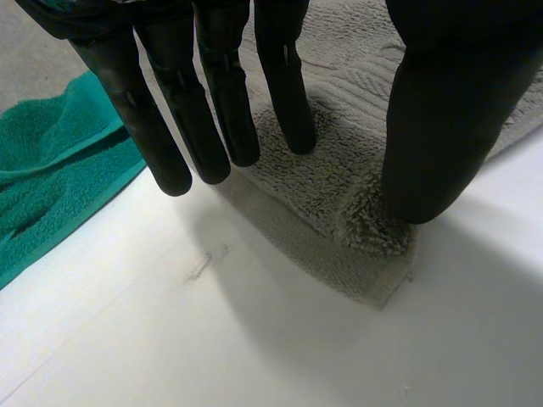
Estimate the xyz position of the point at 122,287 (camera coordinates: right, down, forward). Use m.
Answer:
(-0.081, 0.044, 0.180)

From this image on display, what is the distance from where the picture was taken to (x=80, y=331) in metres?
0.175

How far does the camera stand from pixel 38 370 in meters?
0.173

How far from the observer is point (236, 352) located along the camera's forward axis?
12.8 cm

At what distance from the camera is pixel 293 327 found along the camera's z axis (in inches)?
4.88

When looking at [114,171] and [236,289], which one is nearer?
[236,289]

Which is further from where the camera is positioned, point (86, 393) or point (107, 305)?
point (107, 305)

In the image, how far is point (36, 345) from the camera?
187 mm

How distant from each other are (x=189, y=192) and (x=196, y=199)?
0.035ft

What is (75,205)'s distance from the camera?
0.797ft

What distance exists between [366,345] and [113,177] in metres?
0.219

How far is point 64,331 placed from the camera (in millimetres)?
182

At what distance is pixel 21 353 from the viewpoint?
18.9cm

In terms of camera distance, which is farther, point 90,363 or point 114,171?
point 114,171

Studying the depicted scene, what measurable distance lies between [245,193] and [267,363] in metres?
0.083

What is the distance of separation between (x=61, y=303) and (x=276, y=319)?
5.87 inches

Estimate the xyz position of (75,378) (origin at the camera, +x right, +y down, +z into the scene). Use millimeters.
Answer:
(-94, 82, 158)
